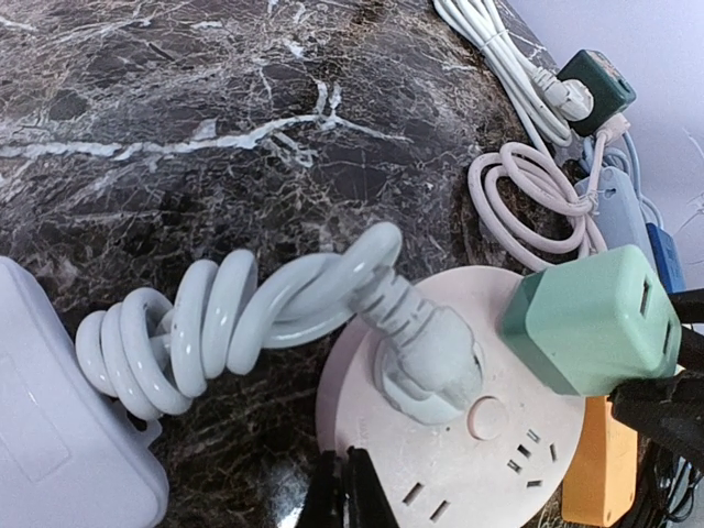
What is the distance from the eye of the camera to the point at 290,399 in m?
0.121

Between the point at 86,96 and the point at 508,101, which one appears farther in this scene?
the point at 508,101

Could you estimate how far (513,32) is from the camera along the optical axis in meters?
0.339

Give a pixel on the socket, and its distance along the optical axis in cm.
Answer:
(484, 468), 10.3 cm

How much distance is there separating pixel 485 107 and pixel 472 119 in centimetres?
2.8

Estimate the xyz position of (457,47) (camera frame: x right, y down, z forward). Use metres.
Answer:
(0.090, -0.170, 0.253)

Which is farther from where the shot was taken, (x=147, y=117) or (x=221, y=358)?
(x=147, y=117)

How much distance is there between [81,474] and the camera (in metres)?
0.061

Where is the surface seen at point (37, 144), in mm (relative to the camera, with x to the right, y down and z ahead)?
(-112, -44, 102)

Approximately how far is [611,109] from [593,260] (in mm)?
239

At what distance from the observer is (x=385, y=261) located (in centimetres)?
8.5

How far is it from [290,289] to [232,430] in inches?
2.34

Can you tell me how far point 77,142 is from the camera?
110 millimetres

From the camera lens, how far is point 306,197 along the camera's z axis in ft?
0.486

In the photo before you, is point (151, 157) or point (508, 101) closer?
point (151, 157)

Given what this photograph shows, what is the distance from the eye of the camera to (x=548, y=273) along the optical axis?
0.102 m

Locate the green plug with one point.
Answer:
(590, 319)

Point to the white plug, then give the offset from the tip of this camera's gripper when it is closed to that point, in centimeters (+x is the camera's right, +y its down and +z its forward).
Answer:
(422, 358), offset (1.6, -3.3, -0.9)

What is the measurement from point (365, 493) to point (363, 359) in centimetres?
3.8

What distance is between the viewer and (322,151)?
0.159 metres
